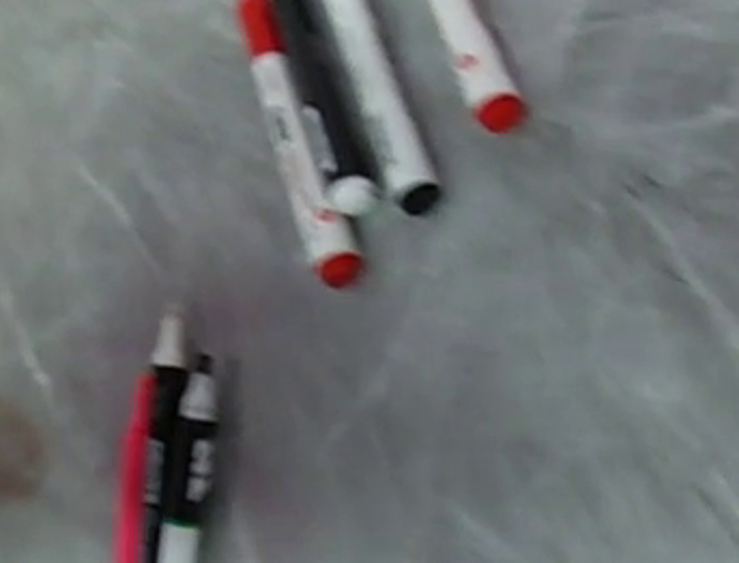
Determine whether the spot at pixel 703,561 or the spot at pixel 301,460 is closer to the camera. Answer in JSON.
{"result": "spot at pixel 703,561"}
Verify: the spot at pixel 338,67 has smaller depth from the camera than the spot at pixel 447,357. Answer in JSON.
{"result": false}
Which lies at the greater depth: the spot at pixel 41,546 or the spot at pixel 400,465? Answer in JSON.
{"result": "spot at pixel 41,546"}
